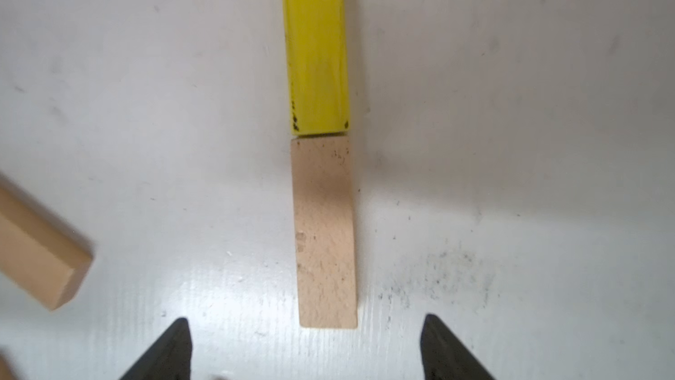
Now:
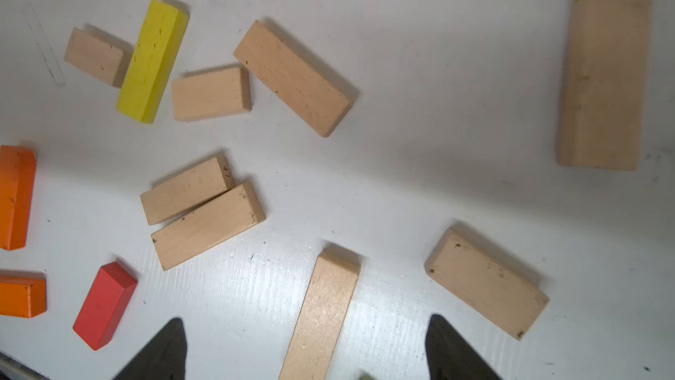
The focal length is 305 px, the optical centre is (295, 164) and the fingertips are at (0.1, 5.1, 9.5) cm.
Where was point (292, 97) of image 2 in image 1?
[9, 267]
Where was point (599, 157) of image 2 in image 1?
[324, 318]
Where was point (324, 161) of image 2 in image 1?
[70, 330]
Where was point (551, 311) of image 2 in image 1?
out of view
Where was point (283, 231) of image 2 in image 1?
out of view
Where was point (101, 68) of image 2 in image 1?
out of view
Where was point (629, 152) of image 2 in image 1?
[349, 311]
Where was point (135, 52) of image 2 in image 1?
out of view
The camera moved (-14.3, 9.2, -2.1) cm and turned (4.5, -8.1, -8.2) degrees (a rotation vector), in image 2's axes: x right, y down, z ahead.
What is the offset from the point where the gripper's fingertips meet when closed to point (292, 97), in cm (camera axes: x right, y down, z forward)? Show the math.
Same point in image 1: (9, 267)
Lens distortion: small
With the camera's turn undone = (9, 267) rotated by (-4.5, 8.1, 8.2) degrees = (64, 245)
Parallax in x = 64 - 292 = -228 px
Pixels from centre = 64 - 295 = -231 px
Depth = (focal length * move right - pixels from centre * move ahead) / parallax = (305 * (-14.3) - (-231) * (-2.1)) / (-228) = (-4361.5 - 485.1) / (-228) = -4846.6 / (-228) = 21.3 cm
Right of the camera ~ -0.2 cm
Down from the camera ~ -4.3 cm
Offset = (right, down, depth) - fingertips = (-0.2, -4.3, 21.3) - (0.1, 5.1, 9.5) = (-0.3, -9.4, 11.8) cm
Between the fingers? no
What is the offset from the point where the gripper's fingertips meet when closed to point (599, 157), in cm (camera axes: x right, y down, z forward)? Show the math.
Same point in image 1: (324, 318)
Lens distortion: small
With the camera's turn undone = (324, 318) rotated by (-4.5, 8.1, 8.2) degrees = (345, 359)
Parallax in x = 345 - 599 = -254 px
Pixels from centre = 345 - 295 = 50 px
Depth = (focal length * move right - pixels from centre * move ahead) / parallax = (305 * (-14.3) - 50 * (-2.1)) / (-254) = (-4361.5 - (-105)) / (-254) = -4256.5 / (-254) = 16.8 cm
Right of the camera = (x - centre x) * depth / focal length = (599 - 295) * 16.8 / 305 = 16.7 cm
Down from the camera = (y - centre y) * depth / focal length = (157 - 164) * 16.8 / 305 = -0.4 cm
Offset = (right, down, depth) - fingertips = (16.7, -0.4, 16.8) - (0.1, 5.1, 9.5) = (16.6, -5.5, 7.3) cm
Between the fingers? no
